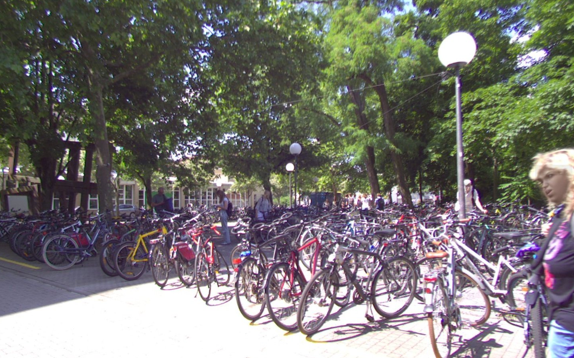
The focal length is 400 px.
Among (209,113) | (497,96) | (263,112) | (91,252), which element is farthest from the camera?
(497,96)

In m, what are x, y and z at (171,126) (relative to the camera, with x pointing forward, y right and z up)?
(19.48, -5.73, 2.56)

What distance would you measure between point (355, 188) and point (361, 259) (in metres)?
49.1

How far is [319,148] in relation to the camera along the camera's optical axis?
41.9m

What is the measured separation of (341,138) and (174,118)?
1485cm

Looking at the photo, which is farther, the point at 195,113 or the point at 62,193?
the point at 62,193

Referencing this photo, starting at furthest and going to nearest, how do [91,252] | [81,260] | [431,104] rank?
[431,104], [91,252], [81,260]

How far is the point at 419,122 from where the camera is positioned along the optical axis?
29728 mm

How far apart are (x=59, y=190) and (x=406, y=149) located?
18.9m

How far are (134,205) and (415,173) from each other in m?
34.4

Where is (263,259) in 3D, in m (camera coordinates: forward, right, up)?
(9.46, -0.57, -1.87)

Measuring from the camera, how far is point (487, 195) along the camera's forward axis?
102ft

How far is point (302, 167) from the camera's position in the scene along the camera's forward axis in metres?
39.8

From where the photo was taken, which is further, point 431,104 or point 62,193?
point 431,104

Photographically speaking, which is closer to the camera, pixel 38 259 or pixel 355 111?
pixel 38 259

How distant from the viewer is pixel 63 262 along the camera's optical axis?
855 cm

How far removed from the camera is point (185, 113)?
19.0 meters

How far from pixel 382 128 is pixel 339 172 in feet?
64.0

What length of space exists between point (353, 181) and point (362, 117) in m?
21.0

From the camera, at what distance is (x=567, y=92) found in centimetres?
1245

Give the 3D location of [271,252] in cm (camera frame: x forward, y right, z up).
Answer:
(1102, -43, -198)

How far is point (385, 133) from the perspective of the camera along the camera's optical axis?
2808 centimetres

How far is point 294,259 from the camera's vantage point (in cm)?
951
